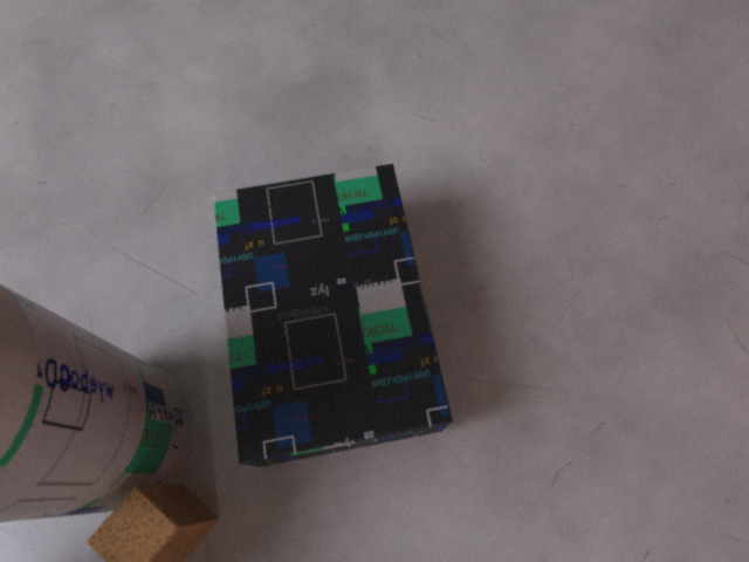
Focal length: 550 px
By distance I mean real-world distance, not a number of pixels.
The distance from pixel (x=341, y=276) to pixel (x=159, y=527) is 11.6 centimeters.
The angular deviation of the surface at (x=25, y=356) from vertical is 0 deg.
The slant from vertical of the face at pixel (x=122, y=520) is 90 deg.
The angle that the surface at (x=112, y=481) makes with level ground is 90 deg.
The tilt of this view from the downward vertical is 20 deg.
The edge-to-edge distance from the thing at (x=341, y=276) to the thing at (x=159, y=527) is 2.7 centimeters.
